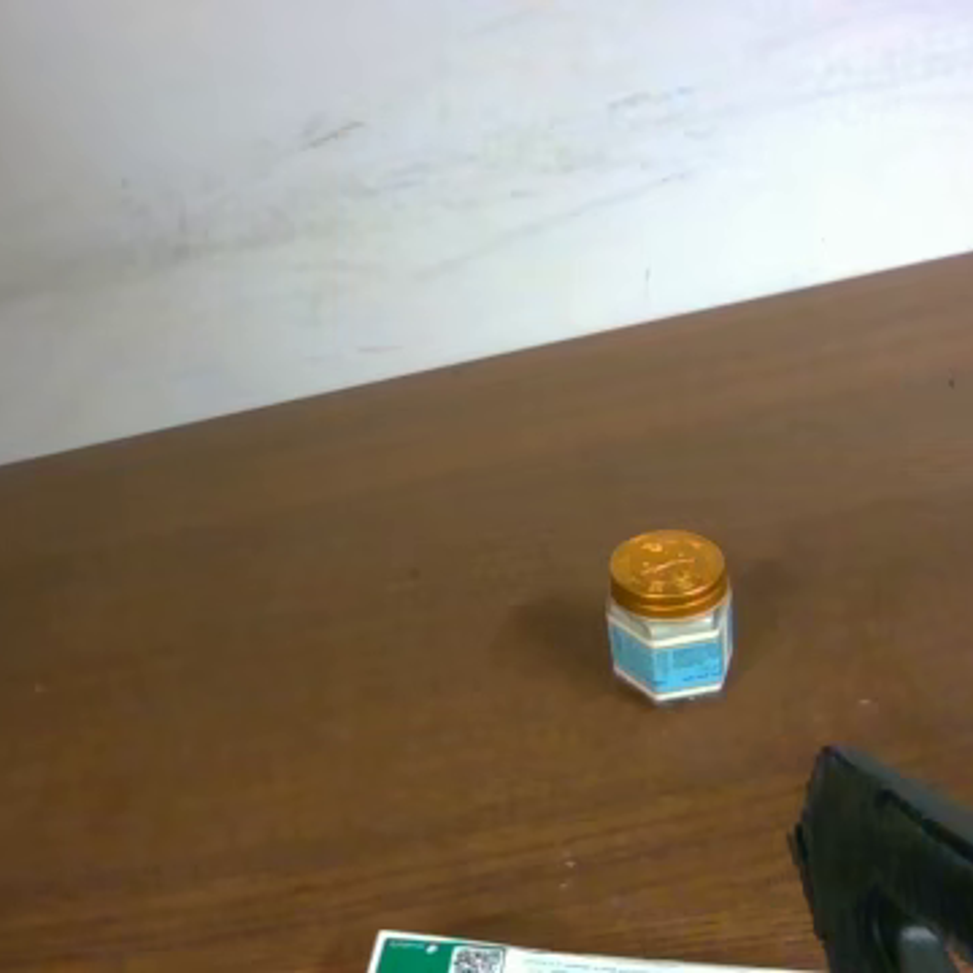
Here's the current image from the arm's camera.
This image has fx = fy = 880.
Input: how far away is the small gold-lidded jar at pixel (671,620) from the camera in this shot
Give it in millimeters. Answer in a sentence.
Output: Looking through the camera, the small gold-lidded jar at pixel (671,620) is about 297 millimeters away.
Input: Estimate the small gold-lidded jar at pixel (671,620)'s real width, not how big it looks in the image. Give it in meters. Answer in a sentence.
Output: From the image, the width of the small gold-lidded jar at pixel (671,620) is estimated at 0.041 meters.
